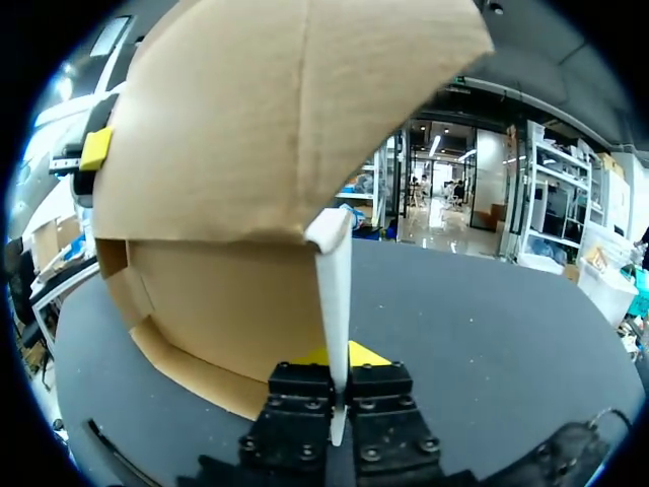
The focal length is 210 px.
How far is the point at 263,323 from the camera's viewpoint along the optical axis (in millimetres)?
111

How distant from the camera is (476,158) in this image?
153.99 inches

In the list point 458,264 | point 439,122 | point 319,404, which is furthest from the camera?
point 439,122

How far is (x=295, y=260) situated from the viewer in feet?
0.293

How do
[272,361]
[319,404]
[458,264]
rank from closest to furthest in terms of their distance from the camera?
[319,404], [272,361], [458,264]

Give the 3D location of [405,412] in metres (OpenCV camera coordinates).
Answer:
(0.023, 0.052, 0.057)

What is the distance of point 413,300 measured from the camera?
0.906ft

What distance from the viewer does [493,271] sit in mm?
365

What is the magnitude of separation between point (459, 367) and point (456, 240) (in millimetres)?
3713

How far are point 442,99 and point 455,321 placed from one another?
5.273 metres

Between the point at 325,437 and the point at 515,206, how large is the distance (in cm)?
292.4

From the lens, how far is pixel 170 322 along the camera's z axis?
13.5 cm

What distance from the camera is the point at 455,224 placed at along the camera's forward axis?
4.529m

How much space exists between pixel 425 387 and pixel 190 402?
0.201 meters

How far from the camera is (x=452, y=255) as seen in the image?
454 millimetres

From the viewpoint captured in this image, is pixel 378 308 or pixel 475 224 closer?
pixel 378 308

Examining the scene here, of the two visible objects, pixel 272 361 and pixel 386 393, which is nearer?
pixel 386 393

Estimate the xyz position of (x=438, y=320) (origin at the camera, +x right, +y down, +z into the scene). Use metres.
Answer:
(0.123, 0.074, 0.234)

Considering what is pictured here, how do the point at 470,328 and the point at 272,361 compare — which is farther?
the point at 470,328

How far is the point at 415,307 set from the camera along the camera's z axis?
260 millimetres

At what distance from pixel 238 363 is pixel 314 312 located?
91 mm

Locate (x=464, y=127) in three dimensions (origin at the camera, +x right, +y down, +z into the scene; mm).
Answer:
(3140, -3303, 3839)

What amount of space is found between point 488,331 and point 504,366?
0.061 metres
